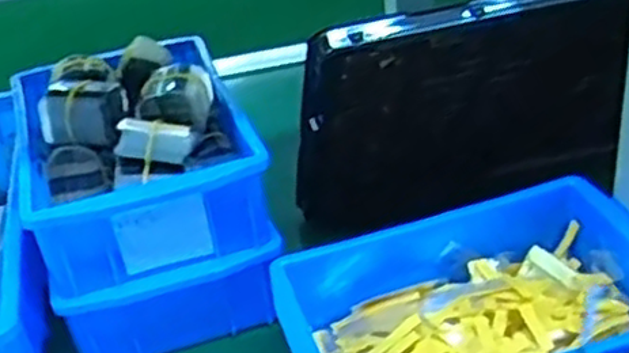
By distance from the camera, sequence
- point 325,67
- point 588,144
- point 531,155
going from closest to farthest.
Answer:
point 325,67, point 588,144, point 531,155

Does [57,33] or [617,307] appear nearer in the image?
[617,307]

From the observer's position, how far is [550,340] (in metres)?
0.46

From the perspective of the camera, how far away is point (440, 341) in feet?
1.53

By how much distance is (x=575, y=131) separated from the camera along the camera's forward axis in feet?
2.15

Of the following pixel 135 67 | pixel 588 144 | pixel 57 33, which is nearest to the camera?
pixel 135 67

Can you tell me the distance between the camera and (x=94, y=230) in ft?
1.55

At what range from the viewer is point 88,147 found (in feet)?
1.74

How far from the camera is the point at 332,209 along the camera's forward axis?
2.032ft

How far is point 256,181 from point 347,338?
103 mm

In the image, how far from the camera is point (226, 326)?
0.53 metres

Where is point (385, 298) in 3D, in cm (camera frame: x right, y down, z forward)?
(4.2, 7.2, 51.1)

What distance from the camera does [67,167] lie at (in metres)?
0.53

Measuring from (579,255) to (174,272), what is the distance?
246 mm

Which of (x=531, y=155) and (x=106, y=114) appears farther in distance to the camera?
(x=531, y=155)

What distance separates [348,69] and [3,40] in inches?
27.19

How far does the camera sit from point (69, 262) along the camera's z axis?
47.4 cm

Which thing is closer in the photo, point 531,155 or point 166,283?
point 166,283

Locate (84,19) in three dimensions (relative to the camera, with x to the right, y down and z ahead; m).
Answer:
(-0.269, -0.184, 1.033)

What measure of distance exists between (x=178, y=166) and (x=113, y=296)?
0.08m

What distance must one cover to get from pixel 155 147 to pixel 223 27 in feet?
1.84

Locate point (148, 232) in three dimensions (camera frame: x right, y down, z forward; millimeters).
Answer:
(-92, 31, 485)
